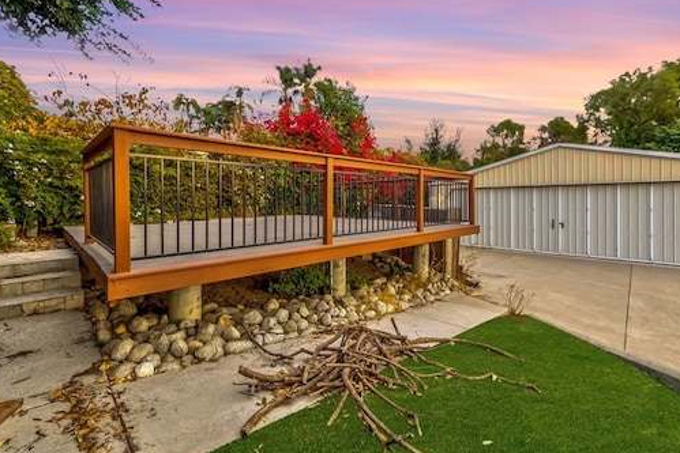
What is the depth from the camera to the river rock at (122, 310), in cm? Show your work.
Edge pixels: (111, 310), (137, 310)
True size parallel to the image plane ≈ 27.5 cm
Apparent size = 137 − 111 = 26 px
Focal length ≈ 350 px
Depth = focal length × true size ÷ apparent size = 350 × 27.5 ÷ 26 = 370.2 cm
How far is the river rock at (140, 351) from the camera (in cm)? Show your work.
Edge pixels: (127, 360), (151, 344)
True size parallel to the image plane ≈ 24.2 cm
Apparent size = √((151 − 127)² + (360 − 344)²) = 29 px
Depth = focal length × true size ÷ apparent size = 350 × 24.2 ÷ 29 = 292.1 cm
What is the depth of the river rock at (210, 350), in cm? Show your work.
Edge pixels: (195, 357), (223, 342)
True size parallel to the image plane ≈ 28.8 cm
Apparent size = √((223 − 195)² + (357 − 342)²) = 32 px
Depth = focal length × true size ÷ apparent size = 350 × 28.8 ÷ 32 = 315.0 cm
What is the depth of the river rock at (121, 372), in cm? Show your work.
Edge pixels: (110, 374), (135, 368)
True size parallel to the image plane ≈ 20.5 cm
Apparent size = √((135 − 110)² + (374 − 368)²) = 26 px
Depth = focal length × true size ÷ apparent size = 350 × 20.5 ÷ 26 = 276.0 cm
